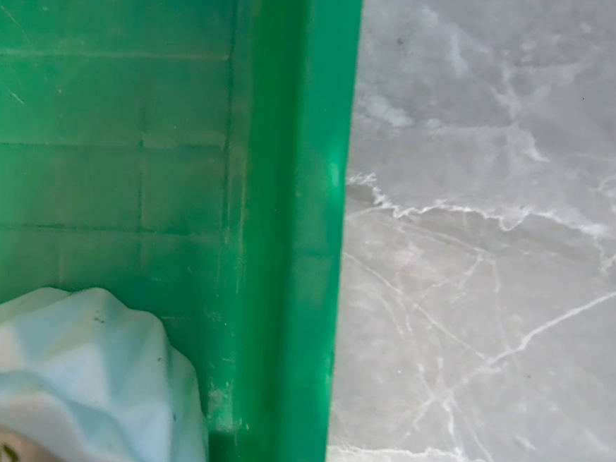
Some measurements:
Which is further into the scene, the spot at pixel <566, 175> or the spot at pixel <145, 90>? The spot at pixel <566, 175>
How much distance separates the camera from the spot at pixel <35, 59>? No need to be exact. About 14 cm
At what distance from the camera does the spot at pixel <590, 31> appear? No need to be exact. About 18 cm
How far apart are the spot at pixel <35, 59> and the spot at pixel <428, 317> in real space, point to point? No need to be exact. About 15 cm
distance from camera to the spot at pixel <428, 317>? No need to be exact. About 17 cm
